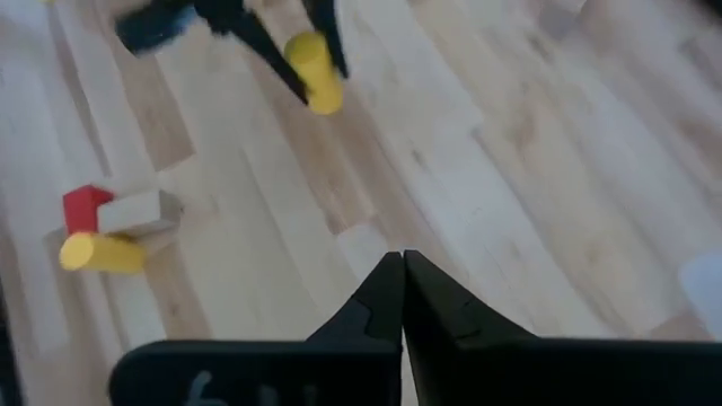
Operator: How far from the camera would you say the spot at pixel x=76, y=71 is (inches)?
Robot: 16in.
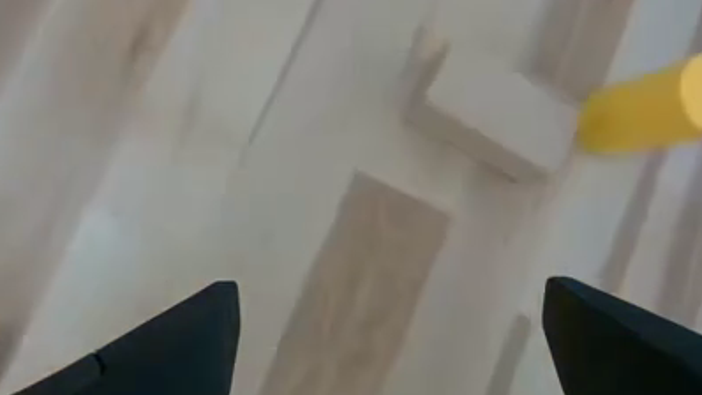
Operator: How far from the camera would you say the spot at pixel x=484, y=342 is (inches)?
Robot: 10in.
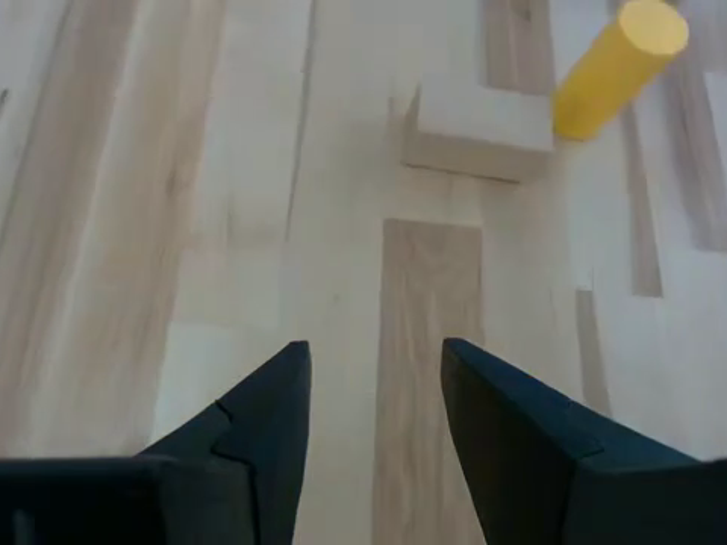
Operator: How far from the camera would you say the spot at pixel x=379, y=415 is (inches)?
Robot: 8in.
